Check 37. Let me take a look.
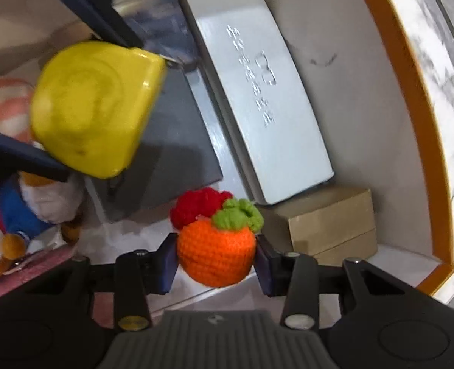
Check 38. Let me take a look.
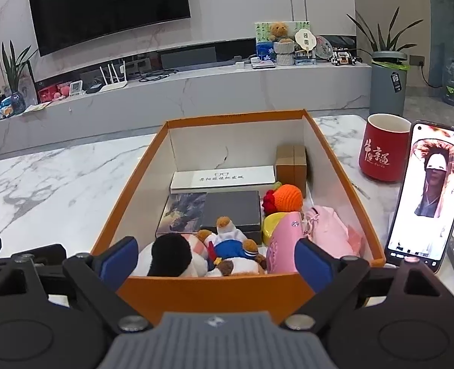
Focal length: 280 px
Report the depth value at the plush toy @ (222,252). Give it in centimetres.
27.4 cm
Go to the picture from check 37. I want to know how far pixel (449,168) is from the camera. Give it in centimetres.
27.3 cm
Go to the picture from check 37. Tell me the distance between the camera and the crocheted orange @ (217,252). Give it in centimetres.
11.5 cm
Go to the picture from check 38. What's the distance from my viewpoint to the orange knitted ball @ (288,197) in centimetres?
36.0 cm
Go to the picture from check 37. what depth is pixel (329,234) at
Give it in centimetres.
15.7 cm
